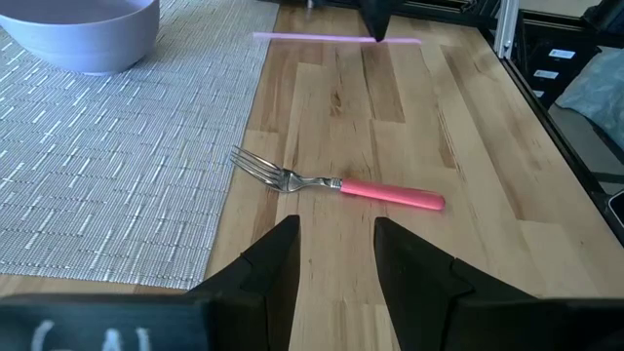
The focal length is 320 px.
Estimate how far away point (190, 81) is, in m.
0.369
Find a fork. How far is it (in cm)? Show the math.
Pixel: (278, 176)
Edge pixels: (233, 163), (437, 210)
Size in pixels = √((437 − 233)² + (210 − 163)²) = 209 px
True size ≈ 19.2 cm
Depth = focal length × true size ÷ size in pixels = 320 × 19.2 ÷ 209 = 29.4 cm
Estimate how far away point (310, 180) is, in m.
0.288
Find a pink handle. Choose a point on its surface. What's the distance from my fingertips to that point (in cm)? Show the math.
Where the fingertips would meet: pixel (343, 235), depth ≈ 11.0 cm
Pink handle: pixel (416, 198), depth ≈ 28.3 cm
Ahead = object depth − fingertip depth = 28.3 − 11.0 = 17.3 cm
Right of the fingertips ≈ 8.2 cm
Down from the fingertips ≈ -0.2 cm
Total distance = √(ahead² + right² + down²) = √(17.3² + 8.2² + (-0.2)²) = 19.1 cm
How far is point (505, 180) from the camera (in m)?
0.324
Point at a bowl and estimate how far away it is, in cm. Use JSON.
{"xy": [92, 35], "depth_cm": 29.0}
